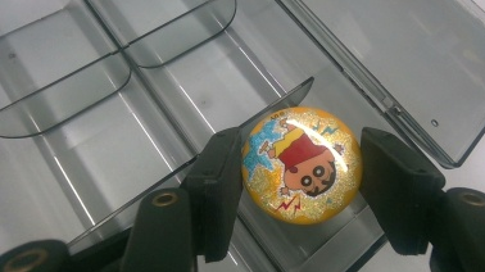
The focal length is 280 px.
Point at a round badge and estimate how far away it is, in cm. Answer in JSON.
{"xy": [300, 153], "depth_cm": 8.4}
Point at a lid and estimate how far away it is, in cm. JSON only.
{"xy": [435, 63], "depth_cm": 16.2}
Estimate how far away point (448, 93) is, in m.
0.156
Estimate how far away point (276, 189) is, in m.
0.084
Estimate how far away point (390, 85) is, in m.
0.154
